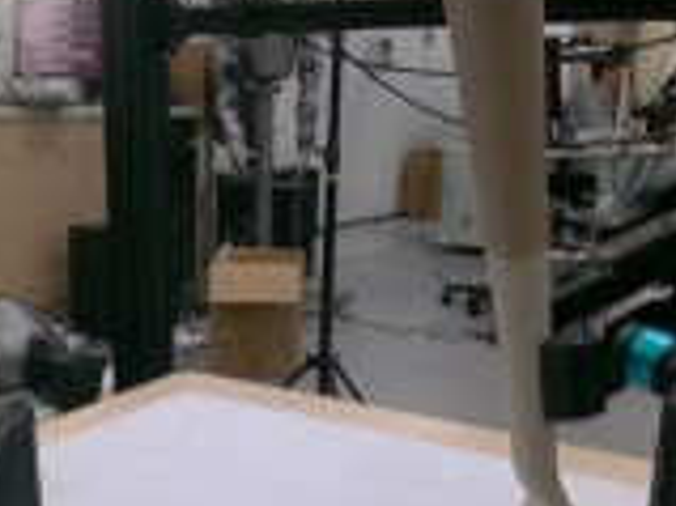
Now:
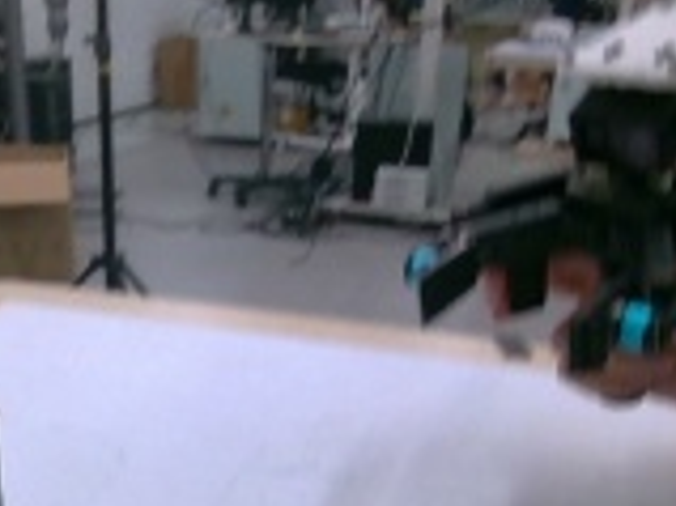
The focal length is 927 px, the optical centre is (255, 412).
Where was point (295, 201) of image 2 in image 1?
hidden
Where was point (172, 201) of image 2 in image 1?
[404, 307]
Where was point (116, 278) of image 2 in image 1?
[329, 378]
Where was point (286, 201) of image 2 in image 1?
hidden
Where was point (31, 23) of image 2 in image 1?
[282, 136]
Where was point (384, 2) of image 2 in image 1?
[641, 116]
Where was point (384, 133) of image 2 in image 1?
hidden
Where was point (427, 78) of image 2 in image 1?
out of view
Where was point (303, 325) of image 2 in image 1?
[470, 434]
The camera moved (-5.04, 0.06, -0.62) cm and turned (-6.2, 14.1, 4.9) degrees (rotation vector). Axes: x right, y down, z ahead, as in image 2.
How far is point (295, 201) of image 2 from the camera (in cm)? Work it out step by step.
Match in image 1: hidden, so can't triangulate
Depth by eye ≈ 382.6 cm
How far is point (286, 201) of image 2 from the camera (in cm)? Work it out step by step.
Match in image 1: hidden, so can't triangulate
Depth by eye ≈ 382.2 cm
